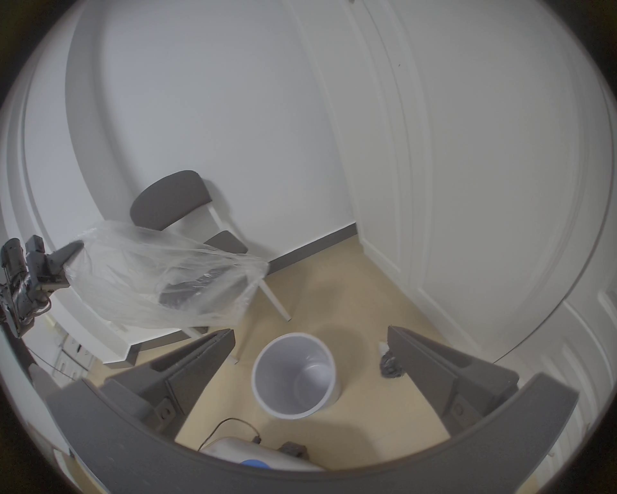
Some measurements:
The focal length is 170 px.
**Ranking pixel column 362, row 215 and pixel column 397, row 222 by distance from the camera, which comes out farther?**
Pixel column 362, row 215

**I'm wondering how far pixel column 362, row 215 is from pixel column 361, row 342.**
Approximately 21.3 in

**What's the distance to pixel column 322, row 114 from the camera position?**
Approximately 28.5 in

**I'd like to know the distance between pixel column 322, row 114 and pixel column 351, row 187.**
Approximately 17.4 in

**Measure pixel column 397, row 222 to pixel column 345, row 310, straight line.**
Approximately 17.4 in

